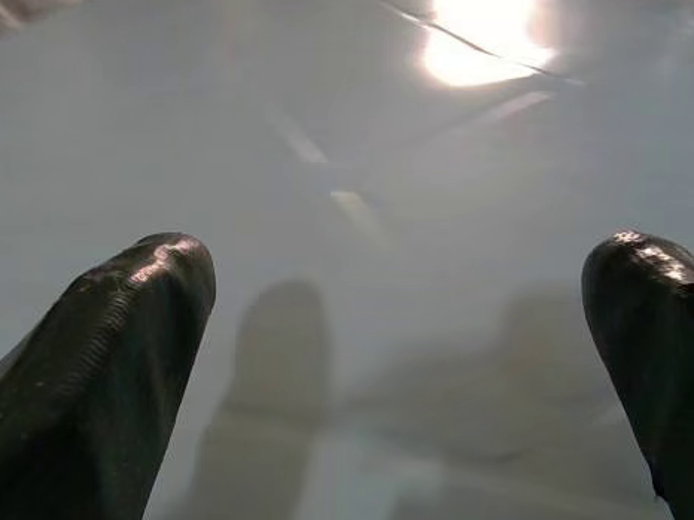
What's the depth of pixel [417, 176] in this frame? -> Around 7.6 in
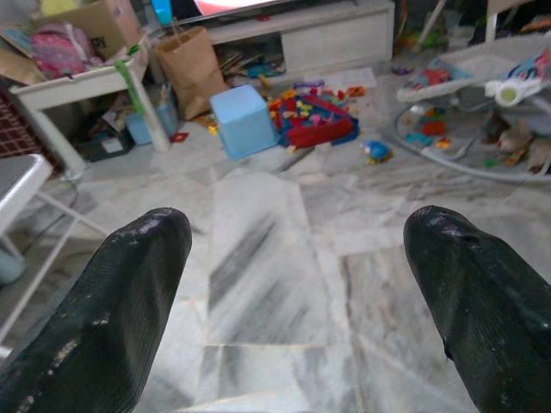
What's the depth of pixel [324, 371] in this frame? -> Around 31.5 in
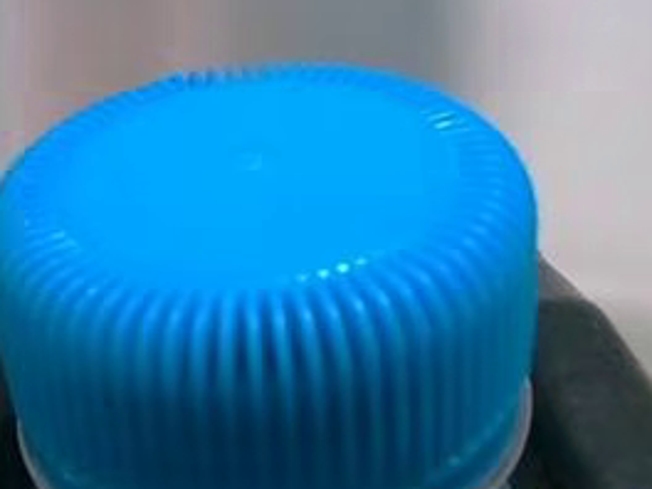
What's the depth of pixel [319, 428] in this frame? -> Around 2.2 in
